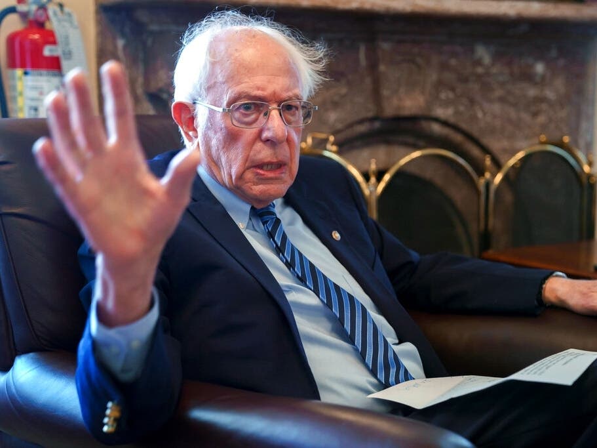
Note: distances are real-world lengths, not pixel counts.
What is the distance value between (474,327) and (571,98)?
1.83m

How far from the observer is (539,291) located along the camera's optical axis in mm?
1434

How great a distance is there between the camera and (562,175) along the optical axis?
2.83 m

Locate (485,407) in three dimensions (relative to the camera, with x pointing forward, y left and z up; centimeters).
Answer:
(118, -30, -29)

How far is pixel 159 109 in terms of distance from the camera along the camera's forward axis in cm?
225

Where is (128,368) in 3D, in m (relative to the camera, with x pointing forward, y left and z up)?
(0.89, 0.21, -0.18)

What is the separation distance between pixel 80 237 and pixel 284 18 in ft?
4.28

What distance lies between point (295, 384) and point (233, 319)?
144mm

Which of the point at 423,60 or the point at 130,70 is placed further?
the point at 423,60

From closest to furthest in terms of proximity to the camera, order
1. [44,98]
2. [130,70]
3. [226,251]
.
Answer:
[226,251] < [44,98] < [130,70]

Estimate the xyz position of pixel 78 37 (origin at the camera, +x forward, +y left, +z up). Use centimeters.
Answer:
(192, 58, 49)

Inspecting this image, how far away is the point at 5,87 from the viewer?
6.18ft

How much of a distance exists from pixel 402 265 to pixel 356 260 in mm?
196

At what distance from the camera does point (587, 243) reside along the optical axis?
7.47 ft

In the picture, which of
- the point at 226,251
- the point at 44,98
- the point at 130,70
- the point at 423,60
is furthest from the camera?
the point at 423,60

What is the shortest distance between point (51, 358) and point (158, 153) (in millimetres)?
491

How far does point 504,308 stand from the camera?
145 cm

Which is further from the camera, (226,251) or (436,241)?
(436,241)

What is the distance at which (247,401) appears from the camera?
3.01 feet

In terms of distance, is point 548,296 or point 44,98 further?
point 44,98

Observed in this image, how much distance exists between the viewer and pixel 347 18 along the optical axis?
95.8 inches

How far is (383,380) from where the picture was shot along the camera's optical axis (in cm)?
128

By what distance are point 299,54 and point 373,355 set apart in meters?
0.59
